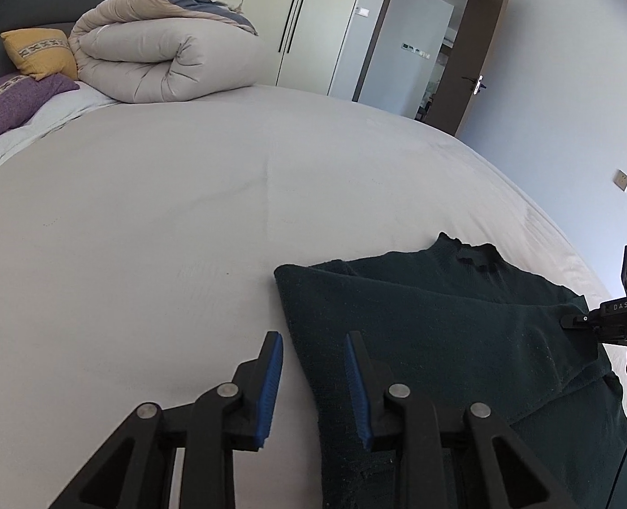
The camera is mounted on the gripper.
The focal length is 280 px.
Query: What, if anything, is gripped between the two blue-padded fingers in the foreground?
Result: Nothing
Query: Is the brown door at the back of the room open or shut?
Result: Open
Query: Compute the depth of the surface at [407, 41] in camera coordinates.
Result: 103.4 inches.
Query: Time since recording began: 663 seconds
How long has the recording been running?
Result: 663 seconds
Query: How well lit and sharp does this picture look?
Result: It is softly and evenly lit, and mostly clear.
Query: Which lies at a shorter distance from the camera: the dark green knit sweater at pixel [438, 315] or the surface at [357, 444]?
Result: The surface at [357, 444].
